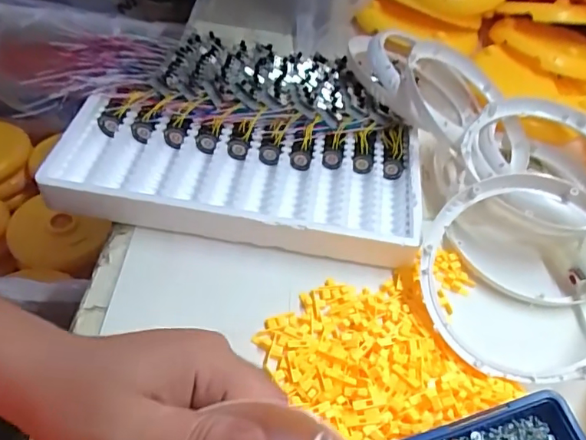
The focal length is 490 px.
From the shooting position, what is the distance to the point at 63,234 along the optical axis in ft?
3.16

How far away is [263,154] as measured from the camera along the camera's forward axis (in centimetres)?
52.0

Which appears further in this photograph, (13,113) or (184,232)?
(13,113)

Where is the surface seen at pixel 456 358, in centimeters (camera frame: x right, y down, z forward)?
(13.6, 11.5, 40.1)

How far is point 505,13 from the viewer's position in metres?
0.68

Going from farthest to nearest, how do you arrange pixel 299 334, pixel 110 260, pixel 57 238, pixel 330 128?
pixel 57 238
pixel 330 128
pixel 110 260
pixel 299 334

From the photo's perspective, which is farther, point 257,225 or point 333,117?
point 333,117

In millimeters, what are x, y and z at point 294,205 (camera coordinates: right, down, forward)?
(2, -14, 480)

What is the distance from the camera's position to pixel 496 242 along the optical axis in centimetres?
49.9

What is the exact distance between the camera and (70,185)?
17.26 inches

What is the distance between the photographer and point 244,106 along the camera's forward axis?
53.6 centimetres

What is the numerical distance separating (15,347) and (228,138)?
0.32m

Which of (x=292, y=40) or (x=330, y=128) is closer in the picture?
(x=330, y=128)

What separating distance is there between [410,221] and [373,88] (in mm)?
165

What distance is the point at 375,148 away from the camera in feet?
1.74

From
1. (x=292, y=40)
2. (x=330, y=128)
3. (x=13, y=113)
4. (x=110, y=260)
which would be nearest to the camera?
(x=110, y=260)

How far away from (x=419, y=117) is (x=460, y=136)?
0.05m

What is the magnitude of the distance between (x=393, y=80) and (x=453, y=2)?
210mm

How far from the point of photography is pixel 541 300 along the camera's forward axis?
0.44m

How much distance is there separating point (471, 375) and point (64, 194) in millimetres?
376

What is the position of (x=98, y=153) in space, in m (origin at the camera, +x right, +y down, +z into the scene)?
(-0.190, -0.065, 0.501)

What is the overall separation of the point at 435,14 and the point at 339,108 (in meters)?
0.24

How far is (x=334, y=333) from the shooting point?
411 mm
